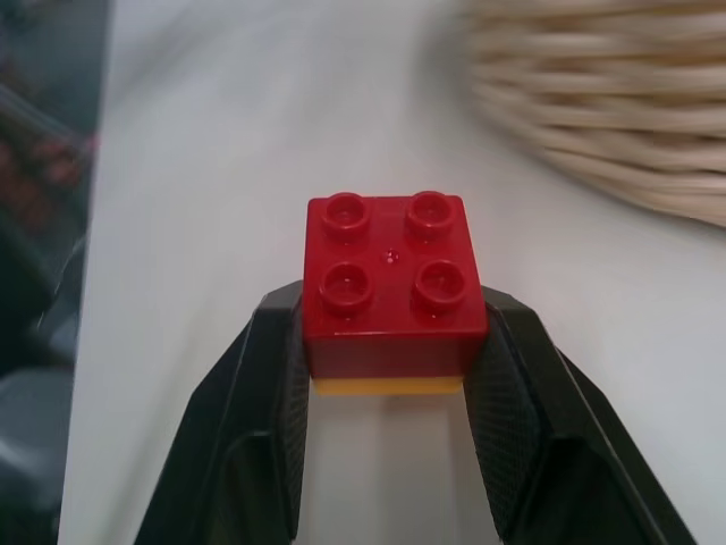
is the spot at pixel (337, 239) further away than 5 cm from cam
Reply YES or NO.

YES

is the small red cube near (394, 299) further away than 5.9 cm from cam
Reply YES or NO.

YES

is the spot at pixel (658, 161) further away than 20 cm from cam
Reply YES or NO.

NO

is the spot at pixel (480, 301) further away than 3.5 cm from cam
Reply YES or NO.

YES

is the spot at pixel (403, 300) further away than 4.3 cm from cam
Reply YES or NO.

YES

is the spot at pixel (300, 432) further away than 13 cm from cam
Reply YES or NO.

NO

